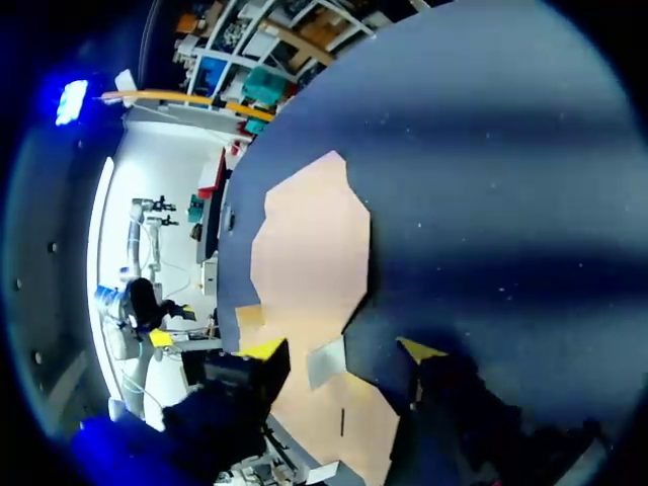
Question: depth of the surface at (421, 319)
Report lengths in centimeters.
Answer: 13.3 centimetres.

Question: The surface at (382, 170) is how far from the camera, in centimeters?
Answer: 16.5 centimetres.

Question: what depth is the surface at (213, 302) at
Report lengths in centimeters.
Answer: 274.0 centimetres.

